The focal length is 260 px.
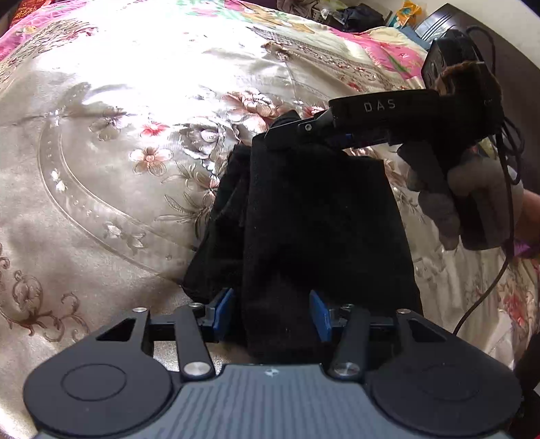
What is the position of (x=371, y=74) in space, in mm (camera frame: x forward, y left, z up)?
(641, -305, 445)

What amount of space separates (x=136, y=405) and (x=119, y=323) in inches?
1.74

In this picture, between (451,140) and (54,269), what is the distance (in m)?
0.325

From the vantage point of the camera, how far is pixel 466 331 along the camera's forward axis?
0.872 feet

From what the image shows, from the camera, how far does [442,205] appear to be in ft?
0.553

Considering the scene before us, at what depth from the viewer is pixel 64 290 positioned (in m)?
0.145

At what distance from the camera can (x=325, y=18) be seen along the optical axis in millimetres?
1386

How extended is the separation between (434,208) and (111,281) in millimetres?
261

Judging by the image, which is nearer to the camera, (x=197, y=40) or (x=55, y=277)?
(x=55, y=277)

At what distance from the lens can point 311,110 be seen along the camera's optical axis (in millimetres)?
394

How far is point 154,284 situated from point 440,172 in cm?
23.9

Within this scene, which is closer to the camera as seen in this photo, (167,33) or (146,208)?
(146,208)

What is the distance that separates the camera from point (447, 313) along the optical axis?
270 millimetres

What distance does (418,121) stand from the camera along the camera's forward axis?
5.45 inches

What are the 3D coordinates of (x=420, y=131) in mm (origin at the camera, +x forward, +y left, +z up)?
(154, -109, 66)

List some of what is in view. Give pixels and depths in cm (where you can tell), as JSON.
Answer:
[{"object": "black pants", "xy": [313, 215]}, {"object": "floral bedspread", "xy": [132, 132], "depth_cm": 23.5}, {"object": "black cable", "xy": [493, 287]}]

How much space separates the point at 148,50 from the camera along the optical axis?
346 mm

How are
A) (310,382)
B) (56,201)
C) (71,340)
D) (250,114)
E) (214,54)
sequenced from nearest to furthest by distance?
(310,382) → (71,340) → (56,201) → (250,114) → (214,54)
